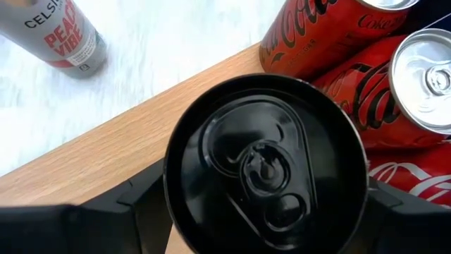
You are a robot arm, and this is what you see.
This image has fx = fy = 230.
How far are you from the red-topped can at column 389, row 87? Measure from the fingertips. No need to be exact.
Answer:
3 in
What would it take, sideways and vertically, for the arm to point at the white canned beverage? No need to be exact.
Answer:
5 in left; 3 in up
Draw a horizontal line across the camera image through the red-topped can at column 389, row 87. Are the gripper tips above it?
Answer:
No
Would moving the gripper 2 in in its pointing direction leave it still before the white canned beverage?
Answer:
Yes
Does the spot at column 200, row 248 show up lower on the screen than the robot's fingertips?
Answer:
Yes
